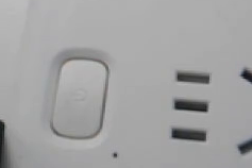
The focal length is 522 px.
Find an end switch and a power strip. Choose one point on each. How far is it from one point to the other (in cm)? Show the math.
End switch: pixel (81, 96), depth ~ 10.8 cm
Power strip: pixel (171, 18), depth ~ 11.1 cm
Gap across the image ~ 2.5 cm
Depth gap = 11.1 - 10.8 = 0.3 cm
Straight-line distance = sqrt(gap across the image**2 + depth gap**2) = sqrt(2.5**2 + 0.3**2) = 2.5 cm
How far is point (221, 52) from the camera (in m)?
0.109
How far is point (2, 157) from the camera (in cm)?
10.7
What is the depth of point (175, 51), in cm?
10.9
